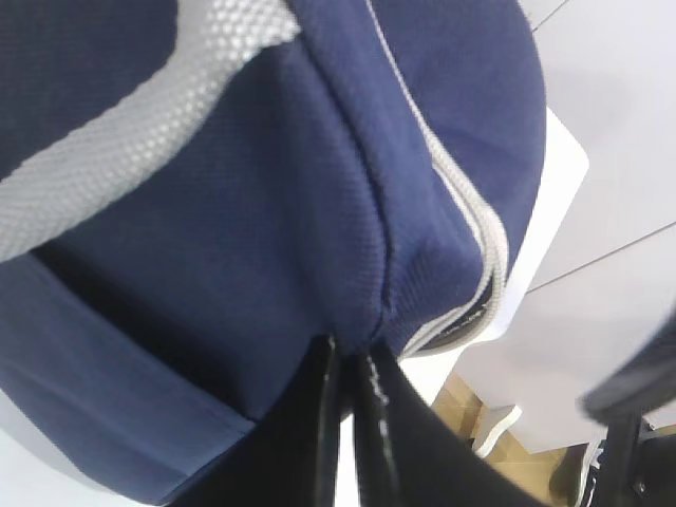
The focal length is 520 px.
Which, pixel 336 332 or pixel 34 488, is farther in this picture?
pixel 34 488

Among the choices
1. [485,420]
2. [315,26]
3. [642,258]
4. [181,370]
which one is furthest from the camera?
[485,420]

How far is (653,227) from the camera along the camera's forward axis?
944 millimetres

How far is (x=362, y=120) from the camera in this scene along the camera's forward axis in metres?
0.10

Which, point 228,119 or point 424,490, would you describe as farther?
point 228,119

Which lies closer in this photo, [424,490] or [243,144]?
[424,490]

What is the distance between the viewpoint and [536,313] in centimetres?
122.8

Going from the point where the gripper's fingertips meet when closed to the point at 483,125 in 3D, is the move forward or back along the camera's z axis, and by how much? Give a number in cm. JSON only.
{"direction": "forward", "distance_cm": 5.1}

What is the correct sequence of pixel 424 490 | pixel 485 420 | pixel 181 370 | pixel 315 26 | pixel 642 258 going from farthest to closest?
1. pixel 485 420
2. pixel 642 258
3. pixel 181 370
4. pixel 315 26
5. pixel 424 490

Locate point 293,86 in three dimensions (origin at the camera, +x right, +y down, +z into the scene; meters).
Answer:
(-0.009, -0.029, 0.099)

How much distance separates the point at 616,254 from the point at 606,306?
6.03 inches

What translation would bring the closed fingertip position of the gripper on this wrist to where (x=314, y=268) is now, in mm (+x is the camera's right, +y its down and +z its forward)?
(-8, -28, -1)

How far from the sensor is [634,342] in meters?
1.16

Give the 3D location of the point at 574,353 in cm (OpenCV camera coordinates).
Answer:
(56.6, 28.1, 125.5)

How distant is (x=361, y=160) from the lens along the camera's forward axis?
104 mm

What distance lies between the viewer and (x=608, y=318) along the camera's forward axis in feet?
3.75

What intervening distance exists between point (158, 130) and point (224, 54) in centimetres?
2.0

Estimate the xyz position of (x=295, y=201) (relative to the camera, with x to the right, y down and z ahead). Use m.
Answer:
(-0.009, -0.008, 0.113)

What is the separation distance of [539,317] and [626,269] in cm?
24.6

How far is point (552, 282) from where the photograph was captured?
1.14 metres

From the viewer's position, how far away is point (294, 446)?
0.07 m

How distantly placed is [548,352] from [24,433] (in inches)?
49.89

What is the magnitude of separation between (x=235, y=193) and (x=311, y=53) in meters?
0.04

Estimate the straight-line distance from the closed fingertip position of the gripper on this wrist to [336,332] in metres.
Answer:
0.01

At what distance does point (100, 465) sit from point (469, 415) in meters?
1.46

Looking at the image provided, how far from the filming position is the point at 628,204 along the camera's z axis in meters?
0.94

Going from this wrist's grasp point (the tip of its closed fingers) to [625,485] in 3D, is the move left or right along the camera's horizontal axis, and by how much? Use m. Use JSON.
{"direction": "right", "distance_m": 0.210}
